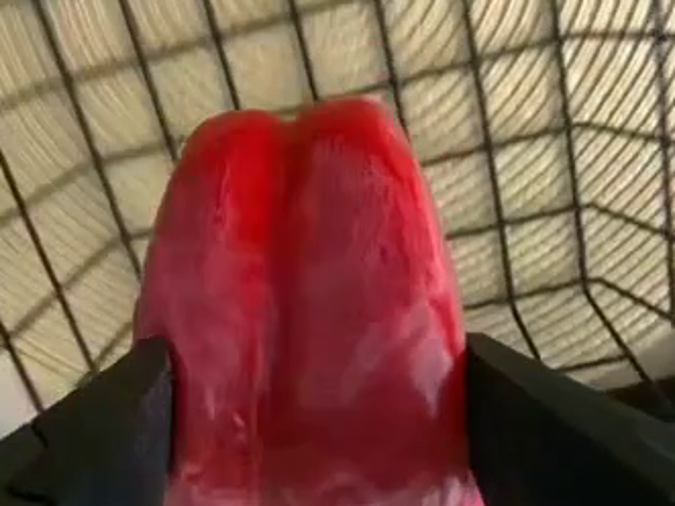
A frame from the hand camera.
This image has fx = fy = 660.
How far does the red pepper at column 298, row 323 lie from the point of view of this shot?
approx. 9.8 cm
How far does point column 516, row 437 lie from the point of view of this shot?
approx. 8.5 cm
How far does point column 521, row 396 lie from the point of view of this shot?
approx. 8.5 cm
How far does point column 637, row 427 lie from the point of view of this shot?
approx. 7.6 cm
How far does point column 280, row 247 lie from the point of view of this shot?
approx. 10.1 cm
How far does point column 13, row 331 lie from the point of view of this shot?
approx. 24.4 cm
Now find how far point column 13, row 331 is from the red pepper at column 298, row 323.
approx. 19.0 cm
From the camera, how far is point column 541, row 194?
approx. 23.6 cm
